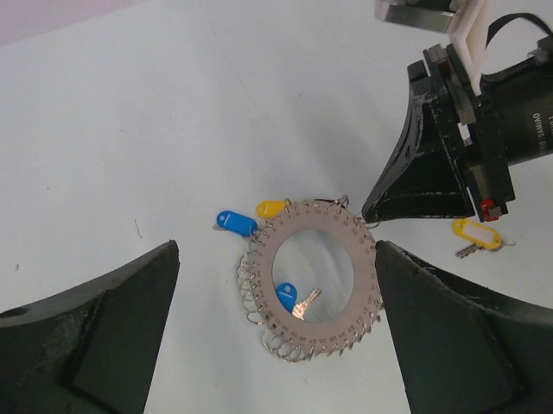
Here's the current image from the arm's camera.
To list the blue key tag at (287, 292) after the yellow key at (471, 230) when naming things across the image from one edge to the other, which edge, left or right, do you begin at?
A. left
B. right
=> B. right
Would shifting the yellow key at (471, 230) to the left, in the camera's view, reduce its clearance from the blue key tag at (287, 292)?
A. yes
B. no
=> A. yes
